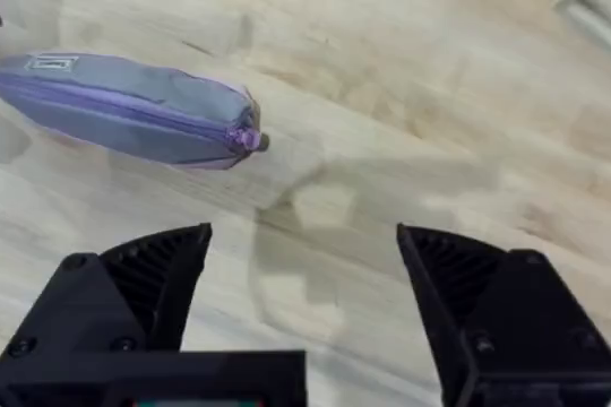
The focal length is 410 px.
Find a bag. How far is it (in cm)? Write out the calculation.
Position in the image: (163, 114)
Endpoints: (112, 148), (131, 61)
Span in the image = sqrt((131 - 112)^2 + (148 - 61)^2) = 89 px
True span ≈ 7.2 cm
Distance from the camera = focal length * true span / span in the image = 410 * 7.2 / 89 = 33.2 cm
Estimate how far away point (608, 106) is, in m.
0.39
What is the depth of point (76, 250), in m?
0.41
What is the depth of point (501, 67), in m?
0.39
